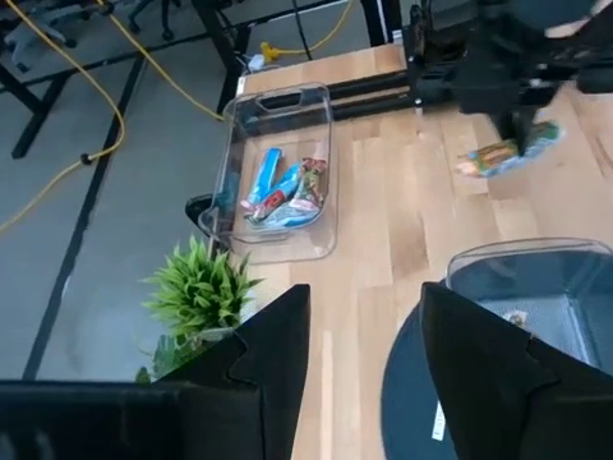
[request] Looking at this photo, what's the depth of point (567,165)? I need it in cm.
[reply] ~55 centimeters.
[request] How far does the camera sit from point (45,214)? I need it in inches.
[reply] ~87 inches.
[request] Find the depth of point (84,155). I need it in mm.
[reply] ~2358 millimeters.
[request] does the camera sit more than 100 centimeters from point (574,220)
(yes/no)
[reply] No.
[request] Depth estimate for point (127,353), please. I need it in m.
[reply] ~1.59 meters.
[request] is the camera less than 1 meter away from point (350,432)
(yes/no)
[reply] Yes.
